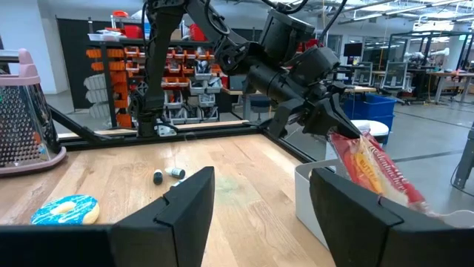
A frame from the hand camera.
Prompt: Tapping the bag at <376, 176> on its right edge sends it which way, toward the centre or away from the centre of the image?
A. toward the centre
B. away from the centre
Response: A. toward the centre

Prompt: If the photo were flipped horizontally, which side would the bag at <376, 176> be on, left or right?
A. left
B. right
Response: A. left

